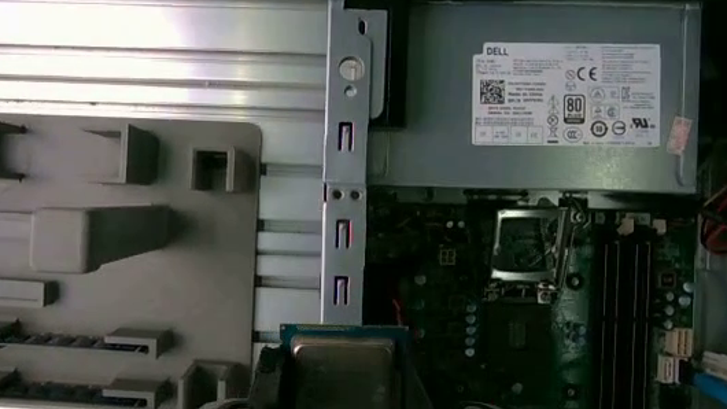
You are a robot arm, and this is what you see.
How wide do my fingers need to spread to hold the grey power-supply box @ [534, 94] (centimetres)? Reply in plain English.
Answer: Around 7.7 cm across.
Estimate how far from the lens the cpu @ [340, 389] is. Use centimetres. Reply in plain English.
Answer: About 15.8 cm.
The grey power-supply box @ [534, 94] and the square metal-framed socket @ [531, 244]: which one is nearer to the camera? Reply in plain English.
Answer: I'd say the grey power-supply box.
